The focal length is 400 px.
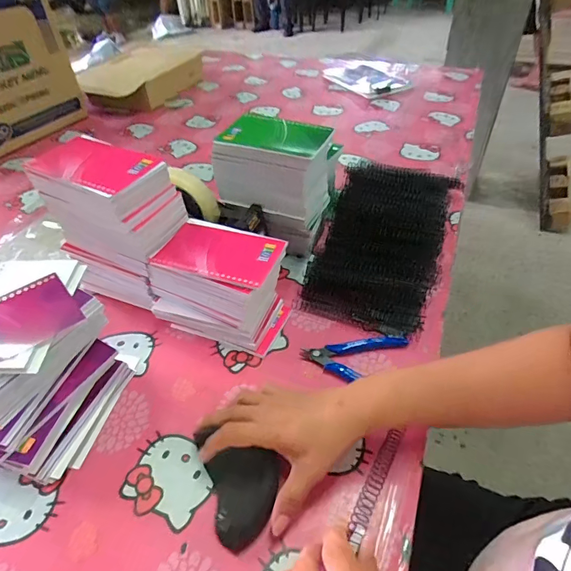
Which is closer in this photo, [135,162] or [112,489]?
[112,489]

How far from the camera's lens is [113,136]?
924 millimetres

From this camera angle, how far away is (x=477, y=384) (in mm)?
346

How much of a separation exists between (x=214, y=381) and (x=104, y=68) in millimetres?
1041

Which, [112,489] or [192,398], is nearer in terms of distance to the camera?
[112,489]

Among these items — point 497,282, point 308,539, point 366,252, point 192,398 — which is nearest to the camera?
point 308,539

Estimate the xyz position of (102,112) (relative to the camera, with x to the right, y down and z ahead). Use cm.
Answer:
(-46.9, -44.3, 102.4)

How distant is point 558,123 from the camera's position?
1.68 meters

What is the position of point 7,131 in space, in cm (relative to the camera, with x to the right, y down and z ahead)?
(-59.2, -32.7, 85.0)

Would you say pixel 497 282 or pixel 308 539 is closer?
pixel 308 539

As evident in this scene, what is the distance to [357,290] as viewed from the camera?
51.7 centimetres

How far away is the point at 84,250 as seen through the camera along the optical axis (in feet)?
1.62

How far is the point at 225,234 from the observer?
1.539ft

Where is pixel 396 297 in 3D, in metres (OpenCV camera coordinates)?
(0.140, 0.016, 0.504)

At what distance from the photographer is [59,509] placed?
14.03 inches

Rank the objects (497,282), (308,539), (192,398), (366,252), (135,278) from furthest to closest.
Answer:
(497,282) > (366,252) > (135,278) > (192,398) > (308,539)

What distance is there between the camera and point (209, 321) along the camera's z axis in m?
0.46

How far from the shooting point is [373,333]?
0.48 metres

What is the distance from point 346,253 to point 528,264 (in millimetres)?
1593

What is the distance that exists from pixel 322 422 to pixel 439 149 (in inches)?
27.05

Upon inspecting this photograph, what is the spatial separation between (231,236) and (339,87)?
82.5 cm

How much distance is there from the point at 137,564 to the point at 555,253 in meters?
2.04

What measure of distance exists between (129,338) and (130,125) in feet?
2.23
